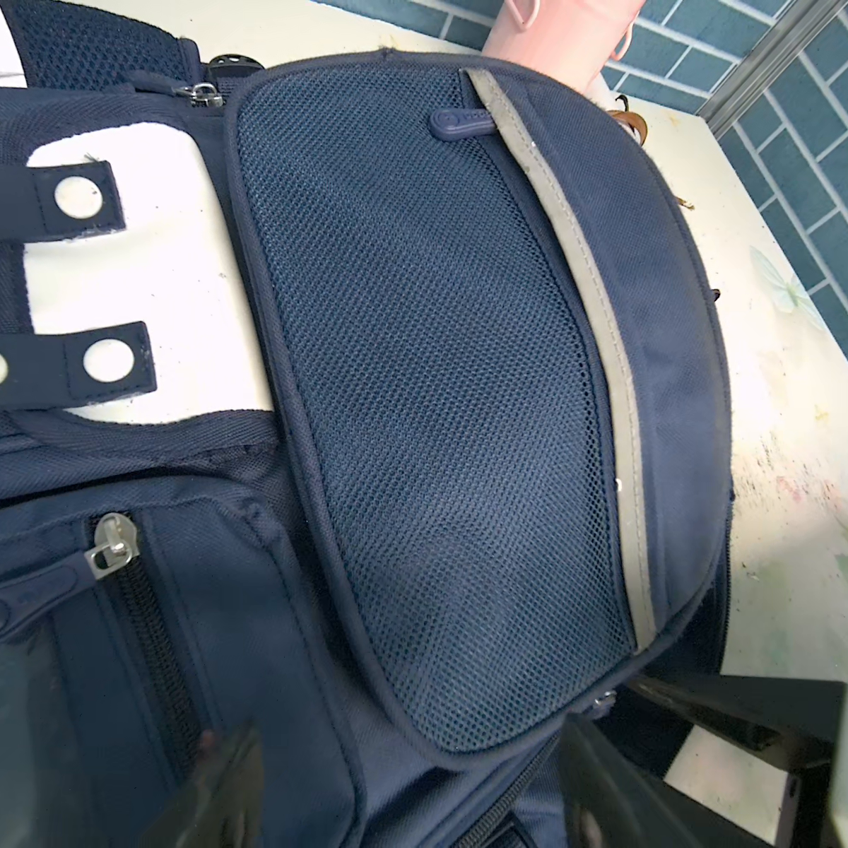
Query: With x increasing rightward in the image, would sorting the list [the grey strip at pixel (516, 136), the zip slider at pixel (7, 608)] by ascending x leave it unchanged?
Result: no
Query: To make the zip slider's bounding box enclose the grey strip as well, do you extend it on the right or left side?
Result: right
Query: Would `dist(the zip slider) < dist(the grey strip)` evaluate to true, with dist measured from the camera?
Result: yes
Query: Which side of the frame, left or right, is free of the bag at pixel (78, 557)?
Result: right
